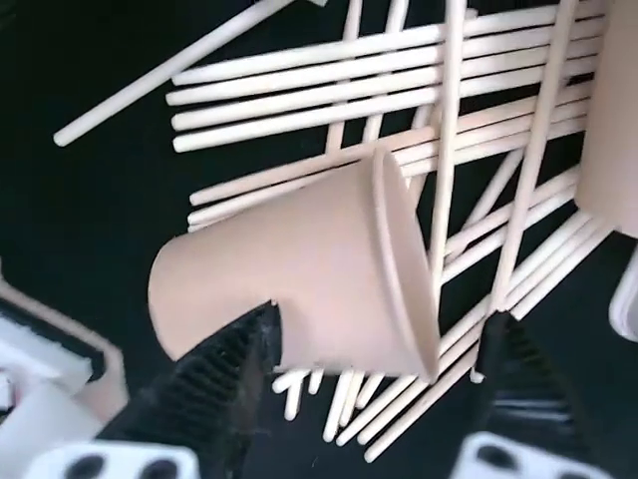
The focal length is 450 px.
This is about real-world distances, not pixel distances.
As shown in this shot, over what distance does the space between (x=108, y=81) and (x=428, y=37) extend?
11.5cm

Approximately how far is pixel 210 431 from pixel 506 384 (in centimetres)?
5.9

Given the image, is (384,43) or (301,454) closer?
(384,43)

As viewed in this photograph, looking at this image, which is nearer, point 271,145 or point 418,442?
point 271,145

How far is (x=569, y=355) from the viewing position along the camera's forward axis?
22.2 centimetres

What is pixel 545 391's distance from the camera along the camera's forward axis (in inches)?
3.50

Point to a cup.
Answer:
[300, 280]

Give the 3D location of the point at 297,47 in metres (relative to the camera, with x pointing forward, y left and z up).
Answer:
(0.158, 0.012, 0.068)

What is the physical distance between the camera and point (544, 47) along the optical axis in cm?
15.8

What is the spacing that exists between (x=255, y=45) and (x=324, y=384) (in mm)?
162

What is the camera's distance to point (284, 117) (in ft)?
0.55

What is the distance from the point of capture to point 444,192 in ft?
0.57

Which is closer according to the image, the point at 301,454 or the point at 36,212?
the point at 36,212

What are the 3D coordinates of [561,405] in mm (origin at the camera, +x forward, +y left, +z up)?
(85, -44, -31)

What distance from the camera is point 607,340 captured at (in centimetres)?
21.8

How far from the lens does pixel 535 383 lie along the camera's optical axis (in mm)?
91

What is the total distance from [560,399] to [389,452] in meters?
0.19

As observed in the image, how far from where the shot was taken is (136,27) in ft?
0.51
